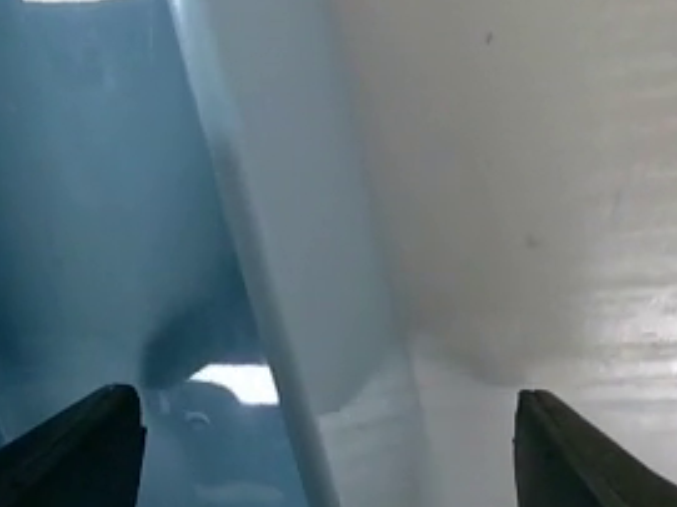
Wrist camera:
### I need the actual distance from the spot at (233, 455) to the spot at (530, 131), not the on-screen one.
In the real scene, the spot at (233, 455) and the spot at (530, 131) are separated by 7.2 cm, point to point.

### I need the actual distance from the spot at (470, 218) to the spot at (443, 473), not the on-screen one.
In the real scene, the spot at (470, 218) and the spot at (443, 473) are separated by 4.6 cm, point to point.

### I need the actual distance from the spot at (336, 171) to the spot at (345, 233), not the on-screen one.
In the real scene, the spot at (336, 171) and the spot at (345, 233) are separated by 0.9 cm, point to point.

